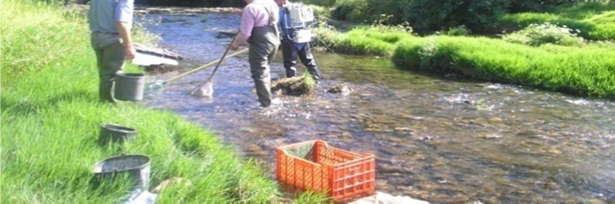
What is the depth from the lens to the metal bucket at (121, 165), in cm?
478.5
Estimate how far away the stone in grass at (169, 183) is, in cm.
497.7
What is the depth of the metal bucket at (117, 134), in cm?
561.3
